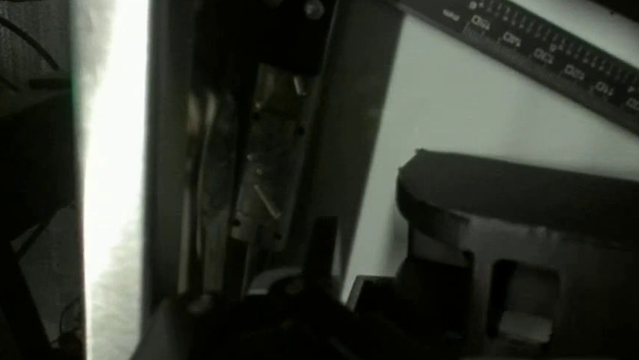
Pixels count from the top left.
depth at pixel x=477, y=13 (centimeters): 15
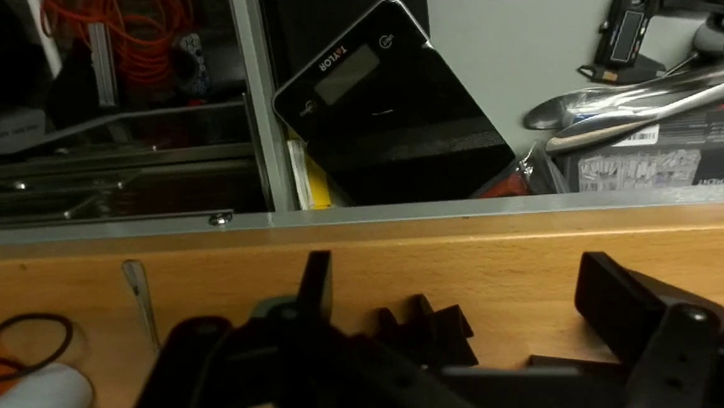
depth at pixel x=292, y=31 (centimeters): 42
